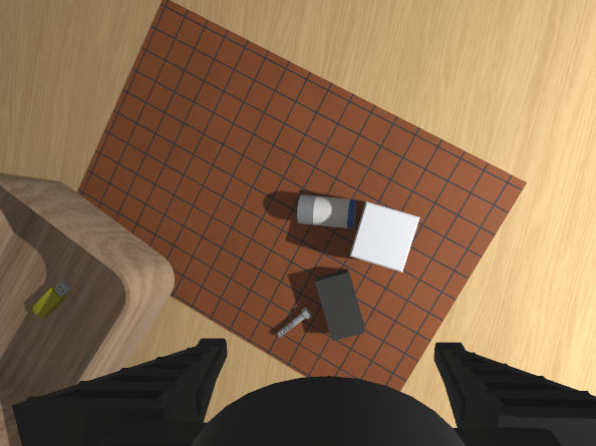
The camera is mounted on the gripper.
<question>Estimate how far the battery sits to the left or right of the gripper tips. (in cm)</question>
<answer>left by 0.4</answer>
<question>Distance of the bin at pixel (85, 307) from the lens, in cm? Digits only.</question>
<answer>39.5</answer>
<question>What vertical jog, in the tool frame, puts the fingertips in line with the battery, in cm?</question>
<answer>up by 0.3</answer>
<question>The gripper needs to line up with the block at pixel (384, 237); what side-to-side move does that take, in cm?</question>
<answer>right by 4.3</answer>
<question>how much do we shift the wrist sideways to center the fingers on the bin
(in cm)</question>
<answer>left by 25.3</answer>
<question>After going 50 cm forward, am I still short of the USB stick? (yes/no)</question>
<answer>No.</answer>
